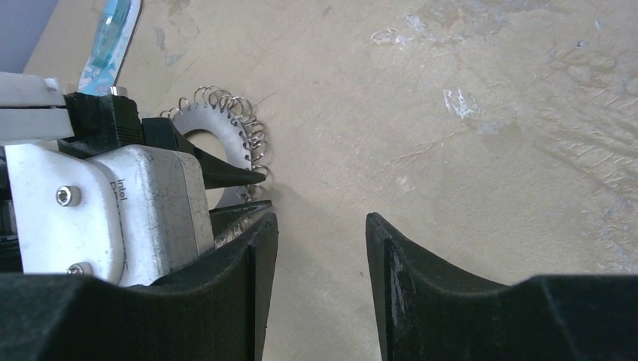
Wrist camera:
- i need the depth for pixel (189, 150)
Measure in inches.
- It's about 6.8 inches away.
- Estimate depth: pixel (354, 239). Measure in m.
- Depth: 0.232 meters.
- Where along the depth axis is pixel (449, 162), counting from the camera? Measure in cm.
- I'd estimate 21.1 centimeters.
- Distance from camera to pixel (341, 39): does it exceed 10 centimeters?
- Yes.
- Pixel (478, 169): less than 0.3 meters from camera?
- Yes.
